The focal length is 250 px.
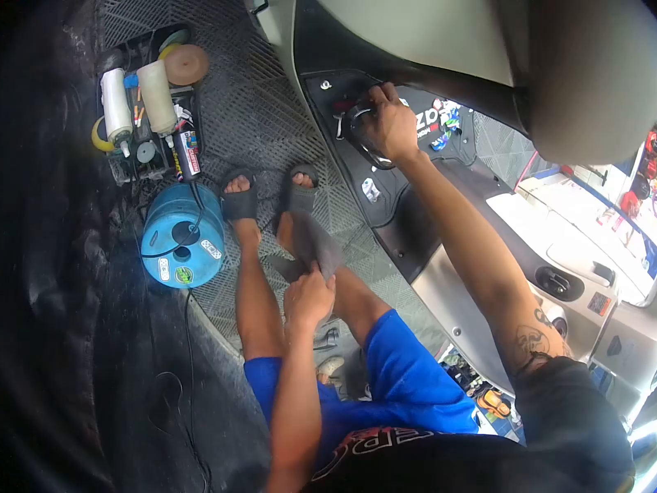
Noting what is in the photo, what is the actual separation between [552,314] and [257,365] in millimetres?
523

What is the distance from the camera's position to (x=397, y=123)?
343mm

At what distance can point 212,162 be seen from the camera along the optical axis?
2.144 feet

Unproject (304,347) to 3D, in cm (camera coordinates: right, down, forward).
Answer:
(-3.8, 15.4, 36.3)

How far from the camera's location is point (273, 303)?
54.1cm

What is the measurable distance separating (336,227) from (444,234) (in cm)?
65.7

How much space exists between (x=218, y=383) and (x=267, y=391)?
1.494 feet

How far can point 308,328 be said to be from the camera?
37.8 cm

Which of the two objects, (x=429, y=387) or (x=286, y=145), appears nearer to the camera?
(x=429, y=387)

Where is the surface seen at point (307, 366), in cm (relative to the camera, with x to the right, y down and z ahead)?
(-3.4, 18.3, 35.6)

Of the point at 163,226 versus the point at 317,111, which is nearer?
the point at 317,111

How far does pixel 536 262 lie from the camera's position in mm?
389

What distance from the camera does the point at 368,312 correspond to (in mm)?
477

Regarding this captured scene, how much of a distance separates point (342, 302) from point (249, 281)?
8.70 inches

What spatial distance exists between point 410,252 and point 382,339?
0.804 ft

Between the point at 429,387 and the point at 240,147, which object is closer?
the point at 429,387

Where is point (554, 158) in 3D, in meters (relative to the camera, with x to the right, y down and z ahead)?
(0.258, -0.105, 0.191)

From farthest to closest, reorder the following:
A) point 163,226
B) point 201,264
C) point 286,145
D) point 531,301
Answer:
point 286,145 → point 201,264 → point 163,226 → point 531,301

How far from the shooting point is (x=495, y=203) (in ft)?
1.648

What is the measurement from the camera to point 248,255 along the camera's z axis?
2.125 ft

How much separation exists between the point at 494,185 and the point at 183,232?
0.810 meters

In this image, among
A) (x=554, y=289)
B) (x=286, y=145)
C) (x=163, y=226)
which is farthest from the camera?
(x=286, y=145)

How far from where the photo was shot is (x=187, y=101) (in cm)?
43.7
